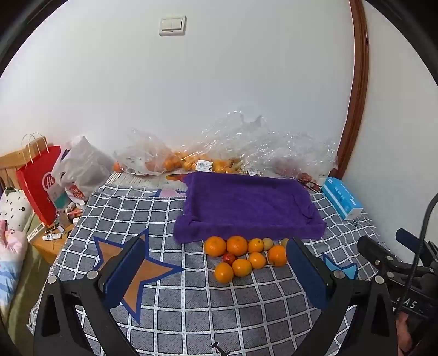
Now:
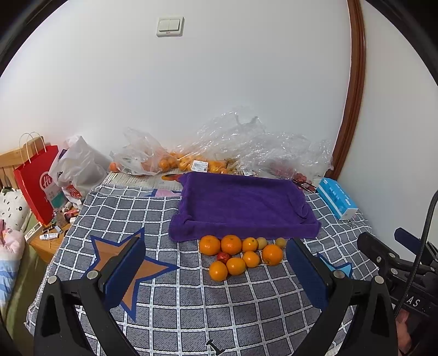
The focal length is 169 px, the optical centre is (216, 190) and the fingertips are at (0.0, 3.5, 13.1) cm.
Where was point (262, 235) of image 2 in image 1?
[268, 236]
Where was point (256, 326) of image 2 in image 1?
[261, 328]
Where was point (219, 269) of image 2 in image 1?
[225, 270]
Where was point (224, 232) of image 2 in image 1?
[230, 232]
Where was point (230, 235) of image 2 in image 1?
[236, 236]
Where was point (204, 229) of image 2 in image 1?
[209, 230]
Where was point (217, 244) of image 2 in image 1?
[223, 245]
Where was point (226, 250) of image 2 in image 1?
[231, 251]
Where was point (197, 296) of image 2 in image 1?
[202, 298]
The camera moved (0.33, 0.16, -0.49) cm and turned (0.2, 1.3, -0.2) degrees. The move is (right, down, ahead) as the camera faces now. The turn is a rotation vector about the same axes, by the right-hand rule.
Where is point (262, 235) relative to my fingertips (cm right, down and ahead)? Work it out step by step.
In image 1: (268, 236)
Lens distortion: small
Without the rotation = (268, 236) rotated by (-0.2, -1.3, 0.2) degrees = (264, 236)
Disparity in x = 264 - 262 = 2 px, too small to triangulate
Depth ≈ 34.7 cm
Right of the camera ≈ 9.9 cm
Down from the camera ≈ 9.9 cm
From the fingertips = (right, down, depth) - fingertips = (9.9, 9.9, 34.7) - (0.0, 3.5, 13.1) = (9.9, 6.4, 21.6) cm
Would closing now pinch that exact spot? no
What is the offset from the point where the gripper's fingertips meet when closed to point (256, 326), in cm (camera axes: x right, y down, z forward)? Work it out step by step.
In image 1: (261, 328)
Lens distortion: too large to triangulate
Depth ≈ 19.3 cm
Right of the camera ≈ 6.2 cm
Down from the camera ≈ 21.2 cm
From the fingertips = (right, down, depth) - fingertips = (6.2, 21.2, 19.3) - (0.0, 3.5, 13.1) = (6.2, 17.7, 6.2) cm
Would closing now pinch that exact spot? no
